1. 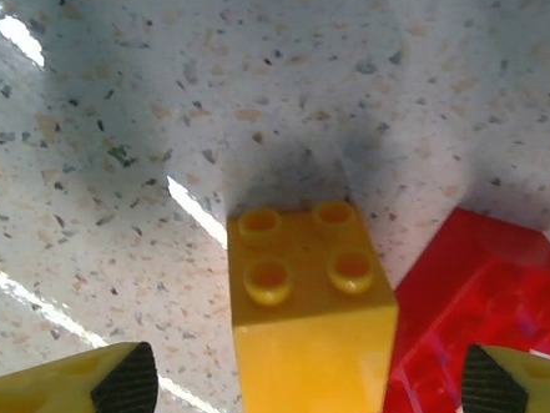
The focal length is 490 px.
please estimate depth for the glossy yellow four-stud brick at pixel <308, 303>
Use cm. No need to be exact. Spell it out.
Nine centimetres.

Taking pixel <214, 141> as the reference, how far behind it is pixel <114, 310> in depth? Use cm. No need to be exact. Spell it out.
Three centimetres.

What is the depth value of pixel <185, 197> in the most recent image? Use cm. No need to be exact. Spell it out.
Eleven centimetres.

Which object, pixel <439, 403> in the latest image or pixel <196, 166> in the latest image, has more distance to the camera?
Pixel <439, 403> in the latest image.

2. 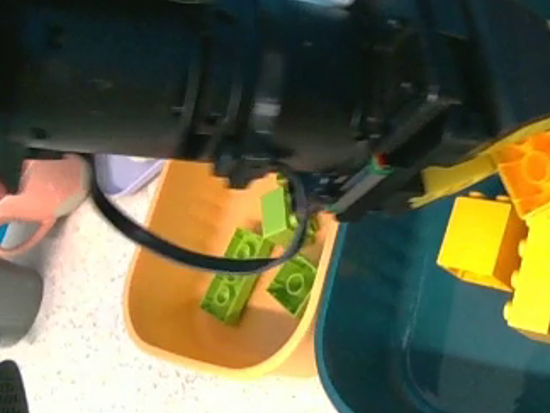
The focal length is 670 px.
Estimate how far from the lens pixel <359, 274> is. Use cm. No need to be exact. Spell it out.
Thirty-six centimetres.

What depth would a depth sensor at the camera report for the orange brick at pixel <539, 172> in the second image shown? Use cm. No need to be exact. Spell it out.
Twenty-six centimetres.

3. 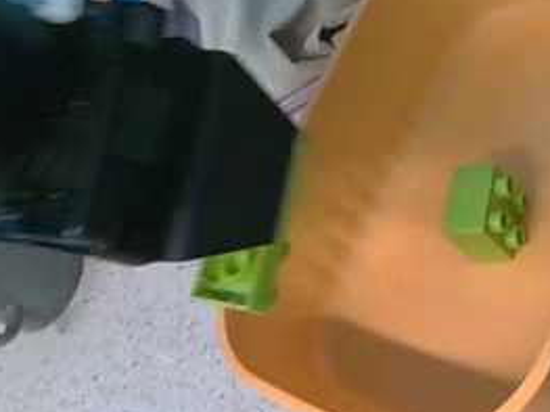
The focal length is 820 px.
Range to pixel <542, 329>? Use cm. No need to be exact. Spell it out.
Thirty-three centimetres.

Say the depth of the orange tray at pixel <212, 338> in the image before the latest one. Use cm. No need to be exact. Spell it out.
Forty-six centimetres.

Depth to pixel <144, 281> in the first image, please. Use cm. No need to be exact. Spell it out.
Twelve centimetres.

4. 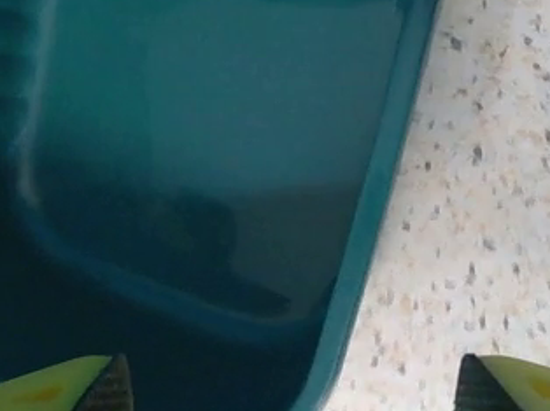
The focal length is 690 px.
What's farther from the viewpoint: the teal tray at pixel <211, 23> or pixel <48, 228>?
Pixel <48, 228>.

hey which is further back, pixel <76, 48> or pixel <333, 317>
Pixel <76, 48>.

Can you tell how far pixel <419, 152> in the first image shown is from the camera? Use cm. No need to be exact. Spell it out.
Eleven centimetres.

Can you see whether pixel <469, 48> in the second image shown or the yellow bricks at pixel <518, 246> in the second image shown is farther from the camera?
The yellow bricks at pixel <518, 246> in the second image shown.

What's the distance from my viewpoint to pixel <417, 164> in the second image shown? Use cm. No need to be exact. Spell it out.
Twenty-one centimetres.

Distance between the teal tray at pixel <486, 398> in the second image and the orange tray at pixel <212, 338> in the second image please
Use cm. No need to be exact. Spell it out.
Nineteen centimetres.

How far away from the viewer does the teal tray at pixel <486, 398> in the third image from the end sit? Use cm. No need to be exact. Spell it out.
Thirty-four centimetres.

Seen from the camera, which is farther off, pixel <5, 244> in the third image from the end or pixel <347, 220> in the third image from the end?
Pixel <5, 244> in the third image from the end.

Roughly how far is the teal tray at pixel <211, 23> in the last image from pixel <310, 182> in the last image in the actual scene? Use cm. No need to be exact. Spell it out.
Six centimetres.

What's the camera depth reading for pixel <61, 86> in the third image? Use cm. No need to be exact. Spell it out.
Twenty-one centimetres.

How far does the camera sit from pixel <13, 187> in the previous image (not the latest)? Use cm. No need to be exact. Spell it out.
Twenty-one centimetres.

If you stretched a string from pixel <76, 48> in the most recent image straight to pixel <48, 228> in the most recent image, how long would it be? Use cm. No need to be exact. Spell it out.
Seven centimetres.

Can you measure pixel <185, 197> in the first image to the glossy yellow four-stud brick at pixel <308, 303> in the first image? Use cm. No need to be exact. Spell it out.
Four centimetres.

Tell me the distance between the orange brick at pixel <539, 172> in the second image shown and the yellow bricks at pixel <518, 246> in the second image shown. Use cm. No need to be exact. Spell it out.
Eight centimetres.

